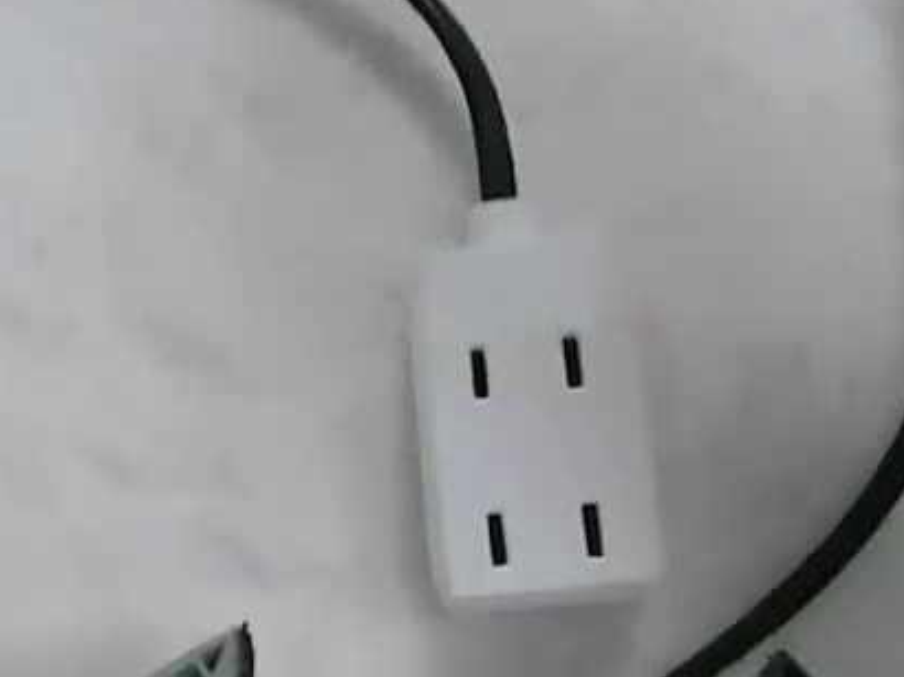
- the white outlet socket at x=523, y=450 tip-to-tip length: 6.2cm.
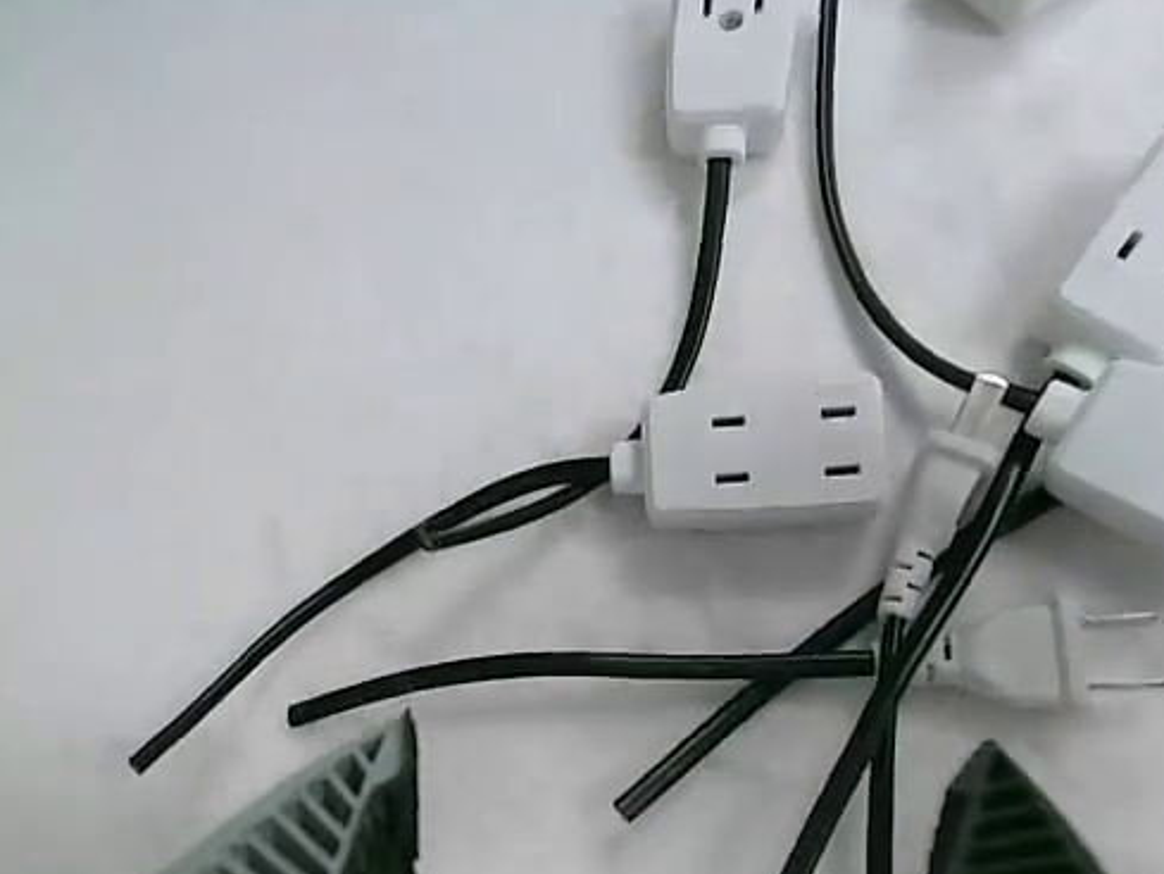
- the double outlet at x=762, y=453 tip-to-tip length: 5.2cm.
